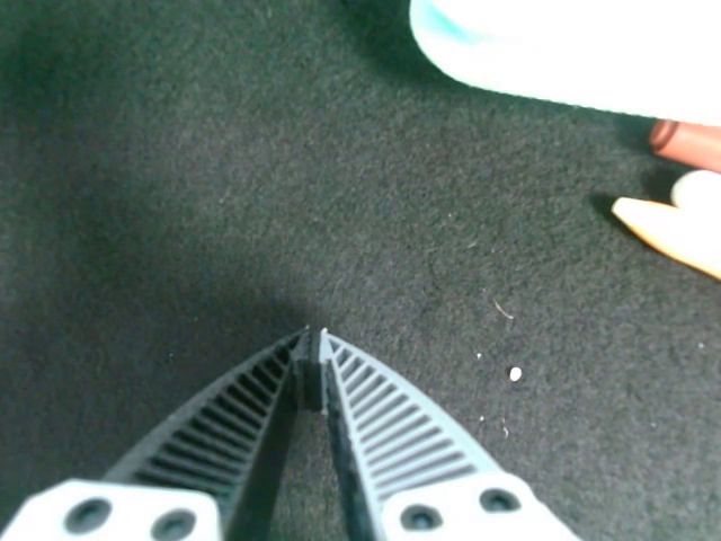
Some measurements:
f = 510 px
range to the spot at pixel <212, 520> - 7 centimeters.
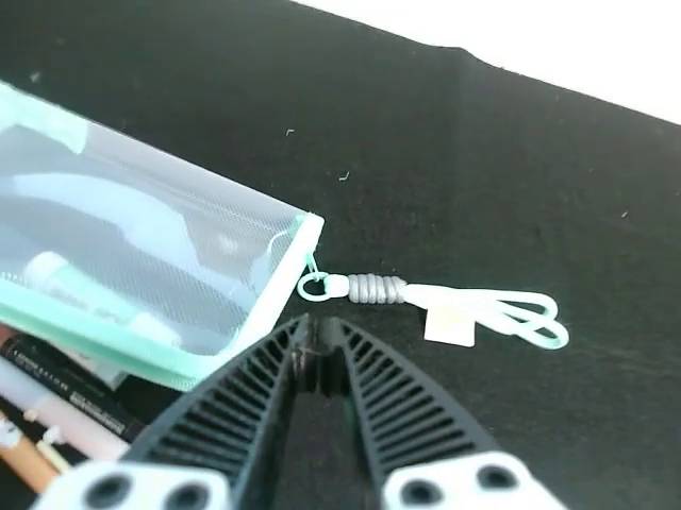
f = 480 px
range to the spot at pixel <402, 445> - 9 centimeters.
